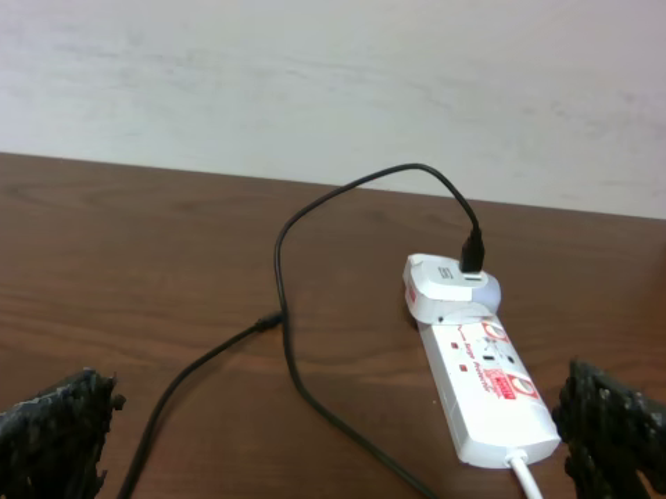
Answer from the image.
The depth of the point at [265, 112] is 57.3 centimetres.
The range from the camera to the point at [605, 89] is 57.8 centimetres.
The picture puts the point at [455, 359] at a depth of 32.5 centimetres.
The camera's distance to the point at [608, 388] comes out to 8.2 centimetres.
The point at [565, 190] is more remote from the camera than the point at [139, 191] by 10.2 centimetres.
